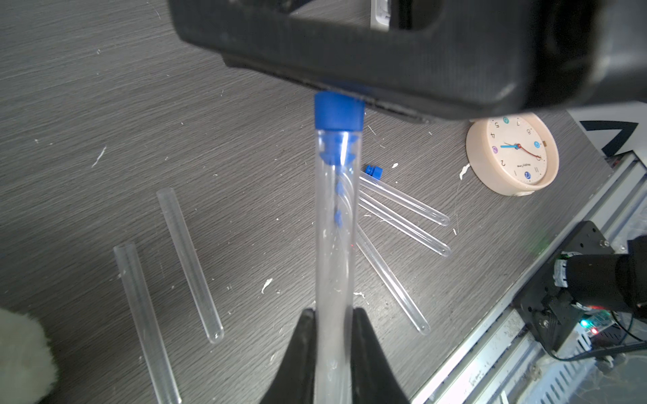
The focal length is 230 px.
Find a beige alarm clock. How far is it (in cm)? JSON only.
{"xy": [513, 156], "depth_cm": 31.8}
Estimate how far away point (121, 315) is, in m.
0.203
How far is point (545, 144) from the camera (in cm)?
33.8
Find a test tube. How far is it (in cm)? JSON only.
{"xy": [167, 198], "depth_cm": 23.4}
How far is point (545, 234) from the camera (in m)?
0.333
